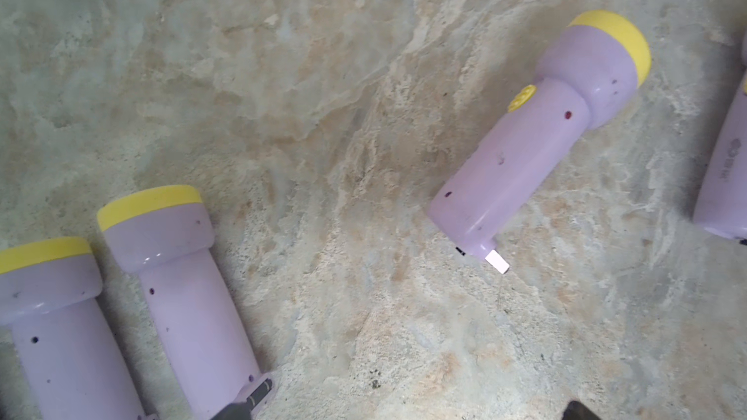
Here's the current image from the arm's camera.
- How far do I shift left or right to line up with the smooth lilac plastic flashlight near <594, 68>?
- 0.088m to the right
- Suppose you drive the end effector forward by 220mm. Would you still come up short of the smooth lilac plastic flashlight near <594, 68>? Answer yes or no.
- no
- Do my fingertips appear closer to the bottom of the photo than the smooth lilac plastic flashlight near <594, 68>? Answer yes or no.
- yes
